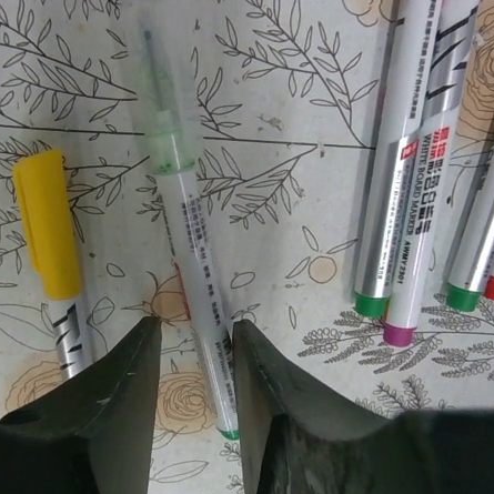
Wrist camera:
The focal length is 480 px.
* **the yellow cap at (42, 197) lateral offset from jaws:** 4.1 cm left
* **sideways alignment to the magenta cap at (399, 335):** 6.4 cm right
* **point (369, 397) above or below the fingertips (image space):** below
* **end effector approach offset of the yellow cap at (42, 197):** 1.5 cm
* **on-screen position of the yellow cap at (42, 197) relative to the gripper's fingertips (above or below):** above
